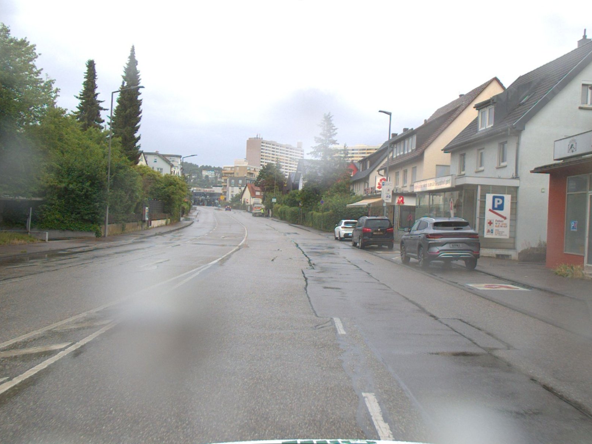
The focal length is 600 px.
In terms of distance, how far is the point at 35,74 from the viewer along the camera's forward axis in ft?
85.7

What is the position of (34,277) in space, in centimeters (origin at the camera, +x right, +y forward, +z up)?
(-634, 1451, -128)

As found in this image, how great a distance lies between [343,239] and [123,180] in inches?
619

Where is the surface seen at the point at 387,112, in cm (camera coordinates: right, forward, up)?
(574, 3721, 650)

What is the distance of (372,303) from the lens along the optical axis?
1141 cm

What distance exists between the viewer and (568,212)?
19589 mm

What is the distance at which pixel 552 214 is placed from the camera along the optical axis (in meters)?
20.8

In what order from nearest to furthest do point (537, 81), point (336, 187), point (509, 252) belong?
1. point (509, 252)
2. point (537, 81)
3. point (336, 187)

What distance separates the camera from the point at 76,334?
7.91 m

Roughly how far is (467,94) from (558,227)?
31.8 meters

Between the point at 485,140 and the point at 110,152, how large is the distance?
71.6 ft

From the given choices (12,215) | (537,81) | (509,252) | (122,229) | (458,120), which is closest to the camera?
(509,252)

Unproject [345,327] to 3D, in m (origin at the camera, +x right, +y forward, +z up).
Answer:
(0.72, 8.64, -1.46)

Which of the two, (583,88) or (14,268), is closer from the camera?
(14,268)

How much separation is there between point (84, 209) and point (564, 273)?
2650 cm

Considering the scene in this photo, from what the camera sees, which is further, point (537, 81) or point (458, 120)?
point (458, 120)

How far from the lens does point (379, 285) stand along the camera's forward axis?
14.8 metres

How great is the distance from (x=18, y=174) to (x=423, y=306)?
21329mm

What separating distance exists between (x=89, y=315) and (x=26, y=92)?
1765 centimetres

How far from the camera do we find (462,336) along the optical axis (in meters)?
8.09

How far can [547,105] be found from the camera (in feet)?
94.1

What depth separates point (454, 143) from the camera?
36.5 m
